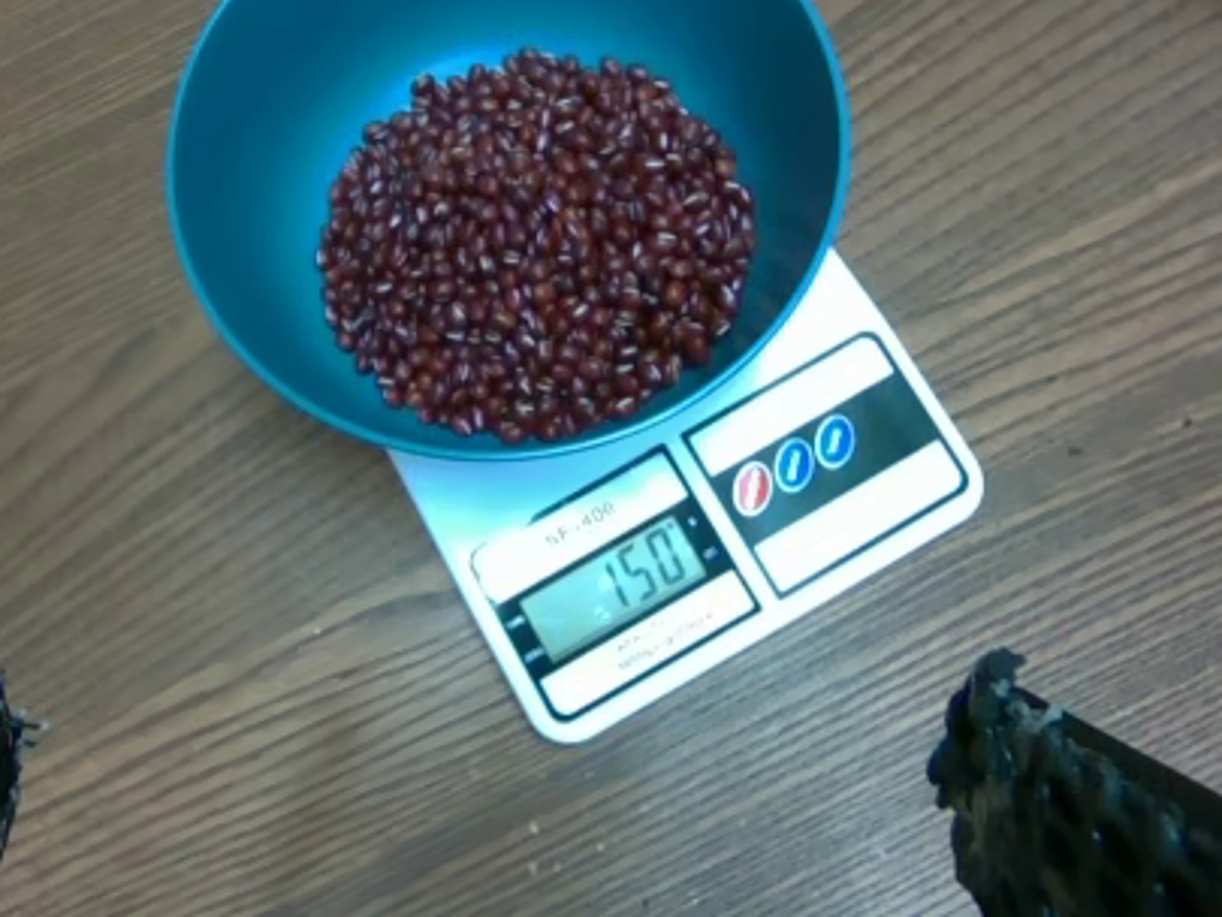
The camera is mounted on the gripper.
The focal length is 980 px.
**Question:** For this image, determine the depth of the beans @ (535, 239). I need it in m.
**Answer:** about 0.279 metres

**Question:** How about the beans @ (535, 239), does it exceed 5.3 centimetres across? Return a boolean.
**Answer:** true

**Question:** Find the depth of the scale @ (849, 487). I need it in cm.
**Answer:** about 29.0 centimetres

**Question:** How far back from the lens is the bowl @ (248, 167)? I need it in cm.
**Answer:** about 27.7 centimetres

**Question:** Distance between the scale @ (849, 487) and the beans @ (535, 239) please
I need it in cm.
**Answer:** about 11.8 centimetres

